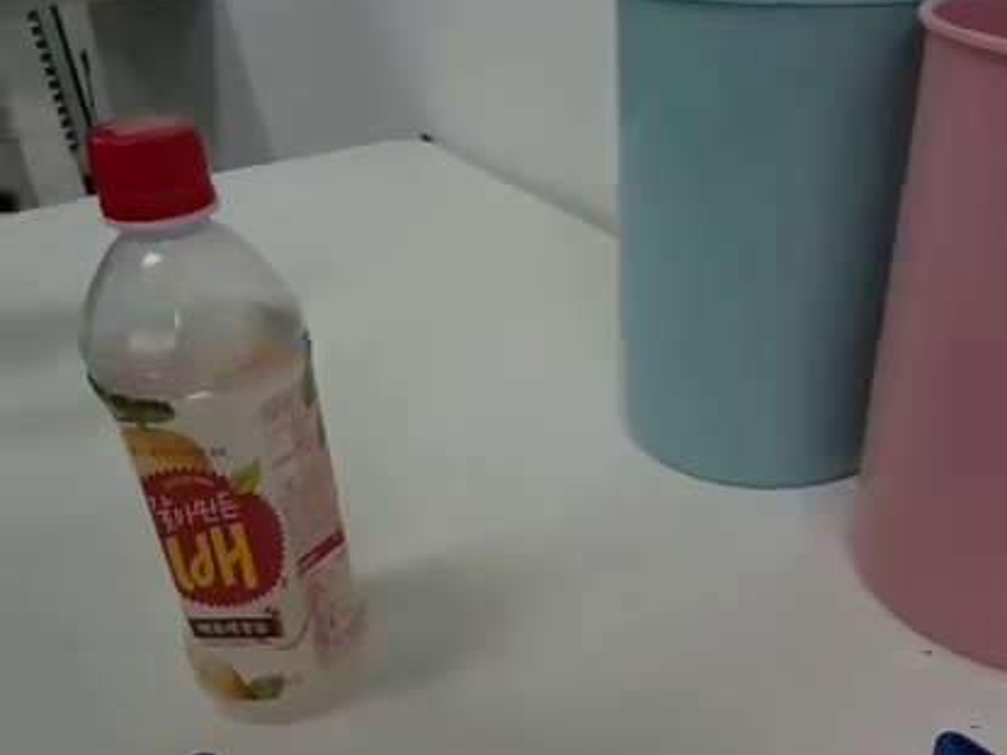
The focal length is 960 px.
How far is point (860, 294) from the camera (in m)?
0.42
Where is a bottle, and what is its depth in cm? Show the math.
Position in the image: (219, 440)
Opposite edges: (113, 123), (315, 679)
Apparent size = √((315 − 113)² + (679 − 123)²) = 592 px
True size ≈ 19.5 cm
Distance = focal length × true size / apparent size = 960 × 19.5 / 592 = 31.6 cm
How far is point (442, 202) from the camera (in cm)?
83.1
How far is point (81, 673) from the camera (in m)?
0.38
